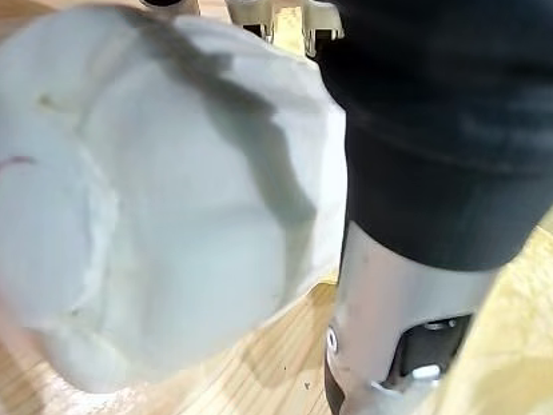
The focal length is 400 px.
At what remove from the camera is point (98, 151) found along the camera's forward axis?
90mm

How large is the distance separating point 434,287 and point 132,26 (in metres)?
0.09

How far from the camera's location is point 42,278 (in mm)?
88

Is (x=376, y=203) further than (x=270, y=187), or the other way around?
(x=270, y=187)

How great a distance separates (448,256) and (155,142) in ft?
0.21

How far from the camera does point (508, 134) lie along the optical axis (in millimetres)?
52

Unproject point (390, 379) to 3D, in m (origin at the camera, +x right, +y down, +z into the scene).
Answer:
(0.025, 0.038, 0.089)

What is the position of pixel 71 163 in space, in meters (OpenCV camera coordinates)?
(-0.043, -0.010, 0.088)

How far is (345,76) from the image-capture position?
2.31 inches

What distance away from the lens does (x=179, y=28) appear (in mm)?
103

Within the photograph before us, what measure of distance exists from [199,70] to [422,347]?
8.1 cm

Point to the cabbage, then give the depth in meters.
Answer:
(127, 191), 0.089 meters

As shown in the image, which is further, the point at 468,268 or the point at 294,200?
the point at 294,200

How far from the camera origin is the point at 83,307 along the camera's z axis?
9.0 cm

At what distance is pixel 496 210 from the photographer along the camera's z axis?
6.2cm

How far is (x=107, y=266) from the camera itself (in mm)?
88

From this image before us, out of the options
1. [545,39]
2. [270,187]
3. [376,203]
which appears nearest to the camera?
[545,39]
